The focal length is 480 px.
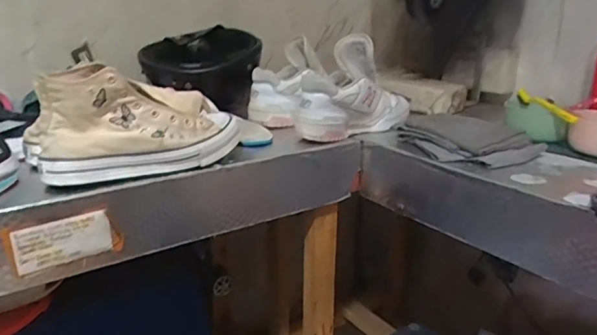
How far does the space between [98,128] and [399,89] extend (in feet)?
2.139

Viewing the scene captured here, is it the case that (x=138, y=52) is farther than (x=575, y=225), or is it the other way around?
(x=138, y=52)

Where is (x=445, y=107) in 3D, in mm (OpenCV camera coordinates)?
(311, -127, 1011)

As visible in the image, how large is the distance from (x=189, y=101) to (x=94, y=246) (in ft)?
0.763

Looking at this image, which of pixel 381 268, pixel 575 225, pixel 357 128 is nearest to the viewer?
pixel 575 225

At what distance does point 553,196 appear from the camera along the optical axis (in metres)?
0.564

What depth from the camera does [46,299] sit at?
91.2 cm

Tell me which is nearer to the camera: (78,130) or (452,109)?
(78,130)

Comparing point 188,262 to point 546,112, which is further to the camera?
point 188,262

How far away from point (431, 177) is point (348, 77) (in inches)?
10.83

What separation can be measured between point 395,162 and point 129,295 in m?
0.679

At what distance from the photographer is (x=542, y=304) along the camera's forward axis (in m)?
1.112

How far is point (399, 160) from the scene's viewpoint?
0.748 metres

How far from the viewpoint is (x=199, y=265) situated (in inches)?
44.75

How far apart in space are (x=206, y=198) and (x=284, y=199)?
1.278ft

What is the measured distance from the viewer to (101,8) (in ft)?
3.312

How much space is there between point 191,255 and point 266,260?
0.198 metres

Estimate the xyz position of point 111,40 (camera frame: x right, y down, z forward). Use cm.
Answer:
(-39.9, -27.1, 101.8)

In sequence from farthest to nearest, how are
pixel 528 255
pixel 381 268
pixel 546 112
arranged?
pixel 381 268, pixel 546 112, pixel 528 255

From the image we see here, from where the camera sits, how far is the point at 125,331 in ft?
3.461

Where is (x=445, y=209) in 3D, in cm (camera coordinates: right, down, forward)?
(21.1, 6.1, 68.6)

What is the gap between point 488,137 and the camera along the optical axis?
716mm

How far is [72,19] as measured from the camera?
3.218 feet
